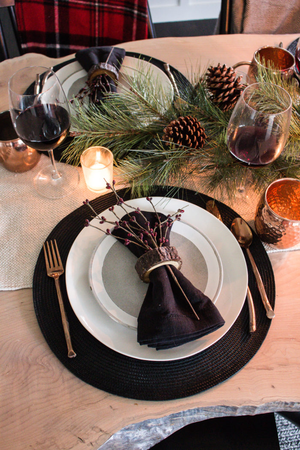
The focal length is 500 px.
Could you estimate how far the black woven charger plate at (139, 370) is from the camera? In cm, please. 72.0cm.
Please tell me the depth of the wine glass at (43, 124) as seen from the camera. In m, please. 0.839m.
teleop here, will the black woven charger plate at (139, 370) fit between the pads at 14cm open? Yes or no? No.
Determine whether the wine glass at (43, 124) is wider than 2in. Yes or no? Yes.
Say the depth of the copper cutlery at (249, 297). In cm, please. 78.1cm.
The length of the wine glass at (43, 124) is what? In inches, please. 8.9in.
